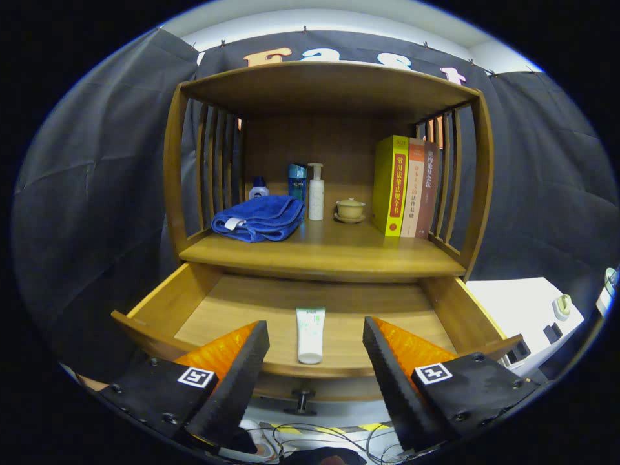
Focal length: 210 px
the wooden drawer @ (169, 304) z distance from camera: 276 mm
sensor-to-white pump bottle distance: 631 mm
sensor-to-saucer distance: 597 mm
the folded blue towel camera depth: 455 mm
